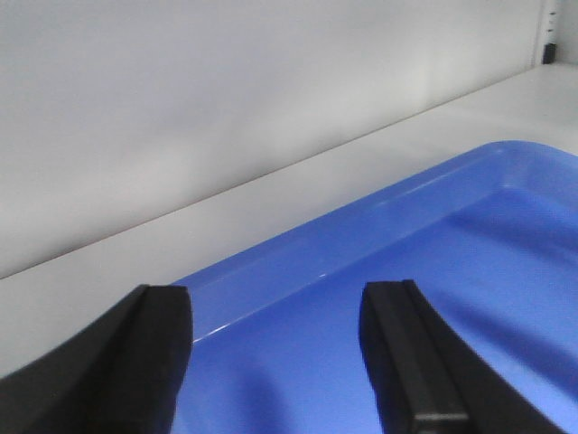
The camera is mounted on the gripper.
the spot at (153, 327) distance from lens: 92 mm
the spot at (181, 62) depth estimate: 351 mm
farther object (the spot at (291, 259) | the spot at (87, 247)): the spot at (87, 247)
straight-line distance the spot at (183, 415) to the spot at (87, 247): 193 mm
